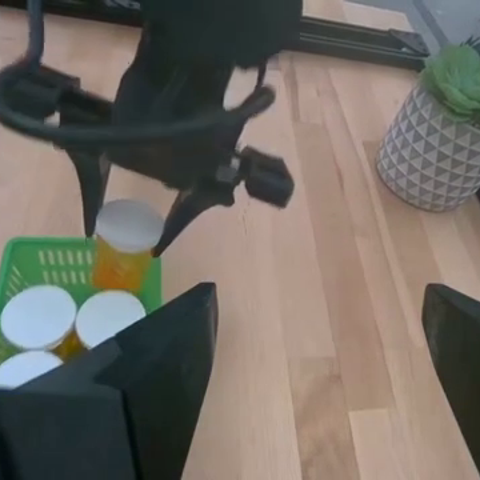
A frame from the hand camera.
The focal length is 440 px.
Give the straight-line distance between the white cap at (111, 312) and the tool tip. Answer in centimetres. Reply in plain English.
Roughly 22.9cm.
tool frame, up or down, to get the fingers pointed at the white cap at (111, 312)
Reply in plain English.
Move the gripper down.
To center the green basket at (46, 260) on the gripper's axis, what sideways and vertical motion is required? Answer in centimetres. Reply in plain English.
Move 18.7cm to the left and 7.2cm down.
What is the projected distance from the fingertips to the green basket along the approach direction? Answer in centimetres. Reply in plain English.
Close to 20.2cm.
